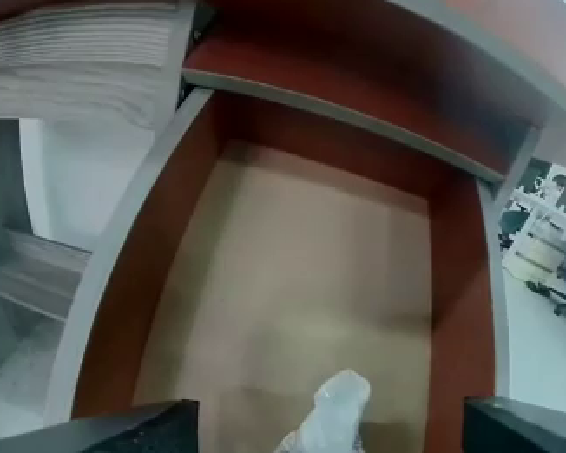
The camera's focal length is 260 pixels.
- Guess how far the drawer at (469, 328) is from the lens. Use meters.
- Depth: 0.115 m.
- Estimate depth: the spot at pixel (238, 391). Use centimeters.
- Estimated at 12.1 cm.
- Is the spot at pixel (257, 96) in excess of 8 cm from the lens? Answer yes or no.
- yes
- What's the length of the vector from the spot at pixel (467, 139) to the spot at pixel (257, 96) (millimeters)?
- Best guess: 126 mm.
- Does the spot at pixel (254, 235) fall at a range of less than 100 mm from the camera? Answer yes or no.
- no
